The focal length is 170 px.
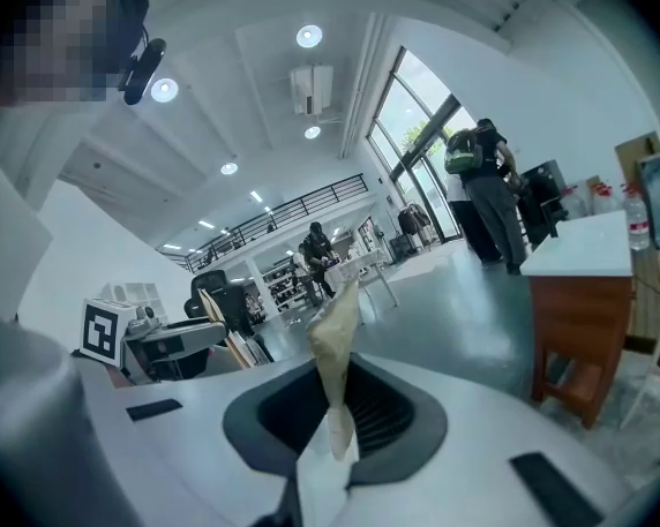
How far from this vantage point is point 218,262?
588.1 cm

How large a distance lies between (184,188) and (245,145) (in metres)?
2.993

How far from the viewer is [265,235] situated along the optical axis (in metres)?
5.949

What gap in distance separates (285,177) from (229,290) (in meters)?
6.242

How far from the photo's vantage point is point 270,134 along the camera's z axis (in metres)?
5.120

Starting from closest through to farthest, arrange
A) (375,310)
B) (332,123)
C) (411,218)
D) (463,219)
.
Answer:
(463,219) → (375,310) → (411,218) → (332,123)

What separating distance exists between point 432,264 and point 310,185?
5.388 m

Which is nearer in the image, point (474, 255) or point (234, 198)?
point (474, 255)

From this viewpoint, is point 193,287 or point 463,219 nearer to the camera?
point 193,287

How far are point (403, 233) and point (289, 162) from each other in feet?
16.560

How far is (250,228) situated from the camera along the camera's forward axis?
6.383 meters

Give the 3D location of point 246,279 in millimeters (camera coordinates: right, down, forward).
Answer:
(-3478, 653, 6851)

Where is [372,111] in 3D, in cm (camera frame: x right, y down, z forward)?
(119.7, -457.0, 417.0)

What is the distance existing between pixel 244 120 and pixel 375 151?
173.29 inches

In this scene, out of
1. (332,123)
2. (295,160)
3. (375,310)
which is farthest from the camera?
(295,160)

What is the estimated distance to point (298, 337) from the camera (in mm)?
2669

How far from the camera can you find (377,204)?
6.403 metres

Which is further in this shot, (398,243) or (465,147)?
(398,243)

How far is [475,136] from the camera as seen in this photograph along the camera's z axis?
953 millimetres

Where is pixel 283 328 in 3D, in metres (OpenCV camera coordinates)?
(-1.081, 1.475, 3.781)

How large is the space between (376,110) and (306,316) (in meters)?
6.136

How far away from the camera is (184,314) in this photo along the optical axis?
287.9cm

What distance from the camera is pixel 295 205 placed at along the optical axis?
249.38 inches
